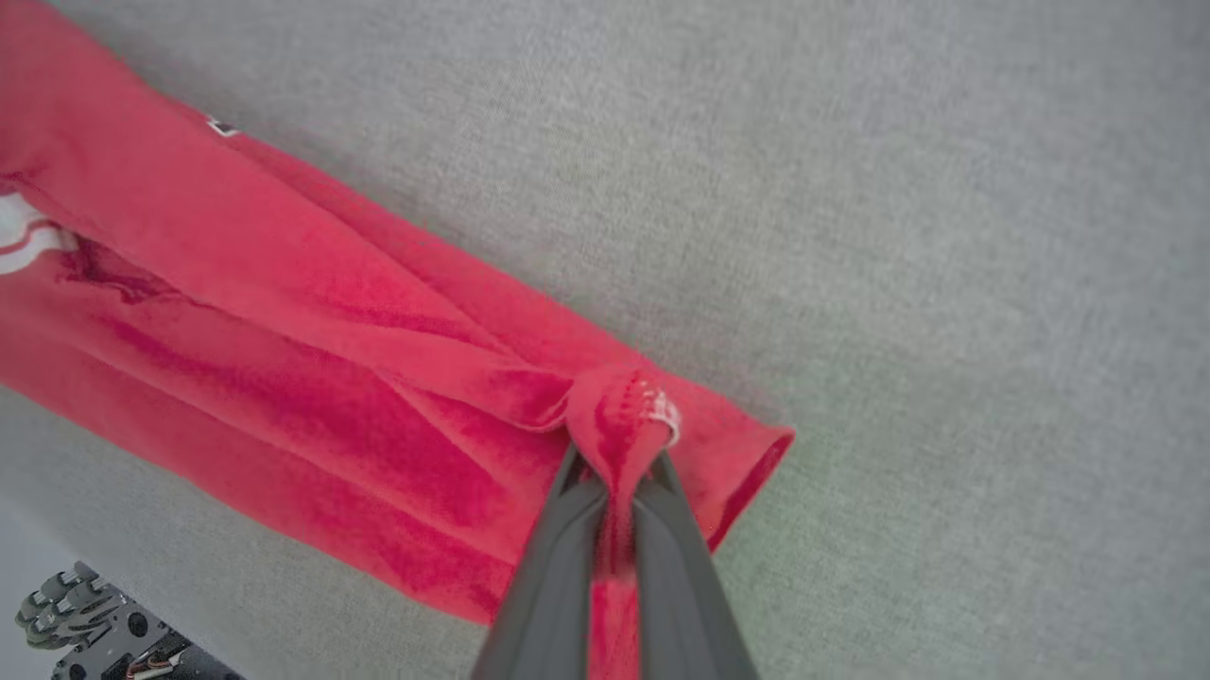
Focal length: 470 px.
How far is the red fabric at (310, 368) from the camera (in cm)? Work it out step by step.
Real size ≈ 12.4 cm
Endpoints: (232, 505), (396, 218)
Size in the image = √((396 - 232)² + (505 - 218)²) = 331 px
Depth = focal length × real size / size in the image = 470 × 12.4 / 331 = 17.6 cm
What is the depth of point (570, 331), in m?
0.151
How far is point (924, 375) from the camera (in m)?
0.149
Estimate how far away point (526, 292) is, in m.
0.158
